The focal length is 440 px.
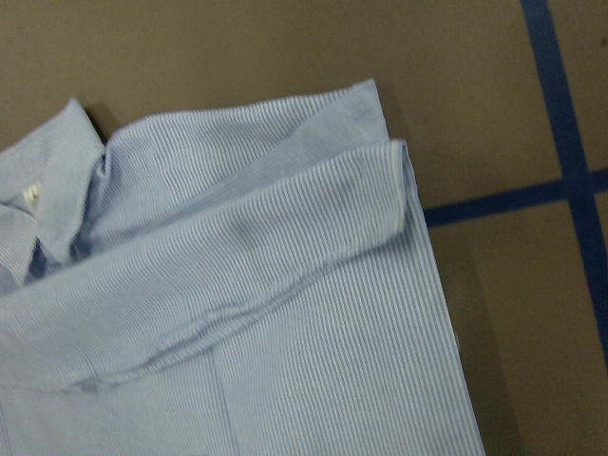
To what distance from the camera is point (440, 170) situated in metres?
0.21

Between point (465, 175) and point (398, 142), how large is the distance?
0.04 metres

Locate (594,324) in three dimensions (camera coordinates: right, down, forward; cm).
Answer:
(13.1, 4.4, 19.8)

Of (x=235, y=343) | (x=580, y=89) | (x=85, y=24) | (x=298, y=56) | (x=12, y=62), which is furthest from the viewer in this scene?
(x=12, y=62)

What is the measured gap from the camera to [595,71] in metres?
0.18

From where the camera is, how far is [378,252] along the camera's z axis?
0.22 metres

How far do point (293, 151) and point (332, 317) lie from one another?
92 mm

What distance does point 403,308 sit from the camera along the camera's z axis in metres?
0.22

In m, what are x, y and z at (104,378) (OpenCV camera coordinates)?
(-0.149, 0.113, 0.326)

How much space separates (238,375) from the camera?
0.899 feet

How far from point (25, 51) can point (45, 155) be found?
0.252ft

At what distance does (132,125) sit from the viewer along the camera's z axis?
28.3 cm

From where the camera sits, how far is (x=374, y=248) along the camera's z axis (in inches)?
8.83

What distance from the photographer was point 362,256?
227 millimetres

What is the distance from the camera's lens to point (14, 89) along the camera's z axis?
0.33m

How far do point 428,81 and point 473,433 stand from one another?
0.17 metres

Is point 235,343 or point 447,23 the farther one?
point 235,343

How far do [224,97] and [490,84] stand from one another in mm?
143

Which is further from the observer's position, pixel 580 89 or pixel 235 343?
pixel 235 343

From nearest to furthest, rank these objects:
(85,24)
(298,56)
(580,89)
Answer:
(580,89) → (298,56) → (85,24)

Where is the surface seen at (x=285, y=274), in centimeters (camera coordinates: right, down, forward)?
(-1.1, 2.6, 24.4)

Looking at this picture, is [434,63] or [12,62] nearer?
[434,63]

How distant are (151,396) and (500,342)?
9.29 inches
